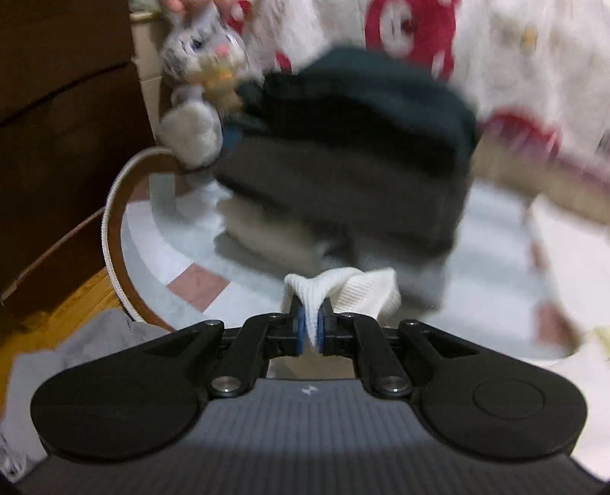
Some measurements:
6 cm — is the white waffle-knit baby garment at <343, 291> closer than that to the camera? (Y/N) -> N
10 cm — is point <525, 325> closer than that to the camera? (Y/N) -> N
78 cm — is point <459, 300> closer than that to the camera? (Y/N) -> Y
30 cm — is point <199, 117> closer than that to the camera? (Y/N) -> N
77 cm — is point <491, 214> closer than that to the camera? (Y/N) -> Y
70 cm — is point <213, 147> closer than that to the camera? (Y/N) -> Y
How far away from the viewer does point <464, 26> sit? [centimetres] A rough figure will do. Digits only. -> 37
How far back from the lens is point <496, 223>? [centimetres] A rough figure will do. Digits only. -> 43
